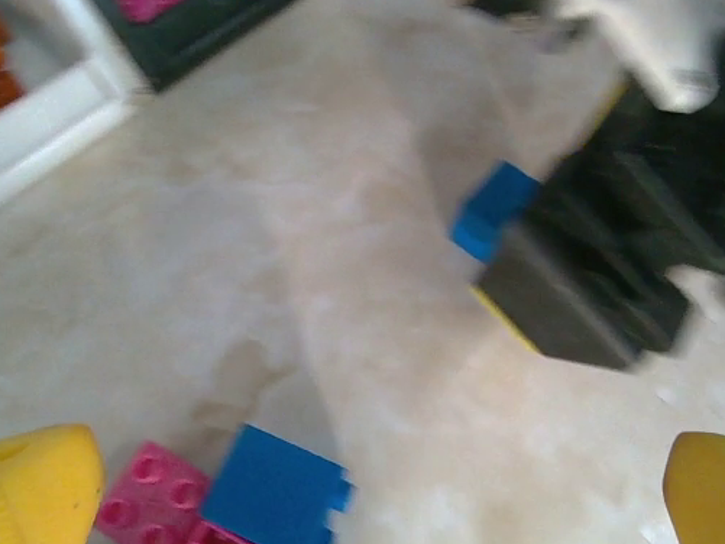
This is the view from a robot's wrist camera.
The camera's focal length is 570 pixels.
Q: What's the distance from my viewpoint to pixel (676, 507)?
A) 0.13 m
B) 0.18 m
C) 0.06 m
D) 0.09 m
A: D) 0.09 m
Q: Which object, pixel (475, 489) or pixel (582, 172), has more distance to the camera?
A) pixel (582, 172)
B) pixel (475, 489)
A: B) pixel (475, 489)
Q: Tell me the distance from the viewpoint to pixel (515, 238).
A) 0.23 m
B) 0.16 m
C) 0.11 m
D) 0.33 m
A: B) 0.16 m
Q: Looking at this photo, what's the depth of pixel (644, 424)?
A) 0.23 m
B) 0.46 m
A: A) 0.23 m
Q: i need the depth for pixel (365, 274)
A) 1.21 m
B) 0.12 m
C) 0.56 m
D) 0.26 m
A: D) 0.26 m
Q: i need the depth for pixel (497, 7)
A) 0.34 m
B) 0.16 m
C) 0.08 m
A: B) 0.16 m
